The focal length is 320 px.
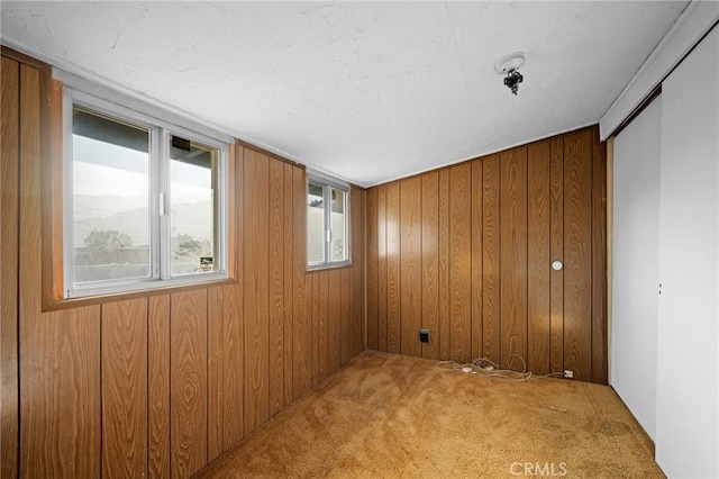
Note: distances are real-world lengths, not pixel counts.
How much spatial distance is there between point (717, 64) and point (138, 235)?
2749mm

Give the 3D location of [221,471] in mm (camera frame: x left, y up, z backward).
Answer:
(802, -1351, -1861)

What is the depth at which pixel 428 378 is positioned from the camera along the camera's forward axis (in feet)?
10.3

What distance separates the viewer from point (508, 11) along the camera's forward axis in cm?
126

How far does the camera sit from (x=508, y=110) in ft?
7.57

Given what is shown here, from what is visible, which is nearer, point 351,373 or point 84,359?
point 84,359

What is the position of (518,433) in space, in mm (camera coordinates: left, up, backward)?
(-1097, -1337, -2205)

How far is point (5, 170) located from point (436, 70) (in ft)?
6.06

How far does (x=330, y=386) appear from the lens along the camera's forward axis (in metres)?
2.99

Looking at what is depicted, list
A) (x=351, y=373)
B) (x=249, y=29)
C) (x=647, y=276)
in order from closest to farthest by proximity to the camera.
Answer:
1. (x=249, y=29)
2. (x=647, y=276)
3. (x=351, y=373)

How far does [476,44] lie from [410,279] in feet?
9.03

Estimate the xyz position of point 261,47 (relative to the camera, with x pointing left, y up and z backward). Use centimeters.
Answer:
(40, 77, -129)

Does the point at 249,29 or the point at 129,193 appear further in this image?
the point at 129,193

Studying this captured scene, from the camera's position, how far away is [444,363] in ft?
11.6

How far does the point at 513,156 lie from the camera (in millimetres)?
3287

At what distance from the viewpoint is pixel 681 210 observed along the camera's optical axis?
1.58 m

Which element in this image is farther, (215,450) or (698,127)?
(215,450)

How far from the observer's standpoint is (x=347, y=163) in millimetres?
3080

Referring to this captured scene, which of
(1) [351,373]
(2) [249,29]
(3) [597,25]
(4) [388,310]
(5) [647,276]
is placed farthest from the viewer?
(4) [388,310]

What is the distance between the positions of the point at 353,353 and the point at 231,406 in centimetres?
183

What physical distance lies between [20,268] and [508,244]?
11.6 feet

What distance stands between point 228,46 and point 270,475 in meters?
2.18

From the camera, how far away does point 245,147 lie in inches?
88.4
